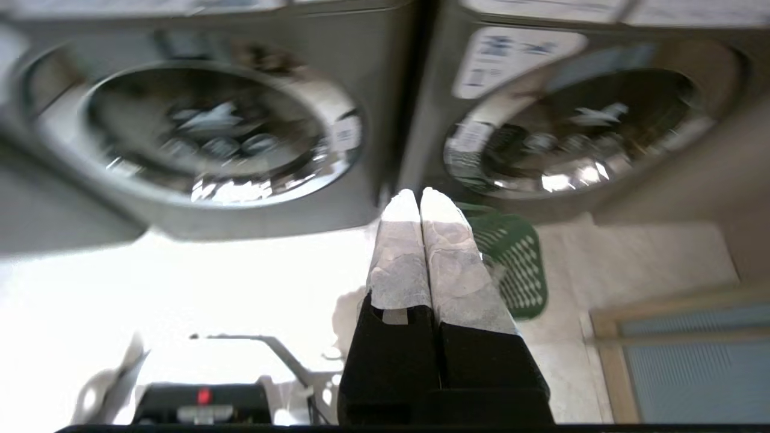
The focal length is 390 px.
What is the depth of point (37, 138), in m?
0.674
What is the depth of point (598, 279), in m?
1.350
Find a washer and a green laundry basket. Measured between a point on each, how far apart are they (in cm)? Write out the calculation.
Washer: at (579, 88), depth ≈ 66.1 cm
Green laundry basket: at (506, 238), depth ≈ 115.3 cm
Gap across the image ≈ 28.3 cm
Depth gap = 115.3 − 66.1 = 49.2 cm
Total distance = √(gap across the image² + depth gap²) = √(28.3² + 49.2²) = 56.8 cm
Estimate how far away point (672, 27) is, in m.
0.526
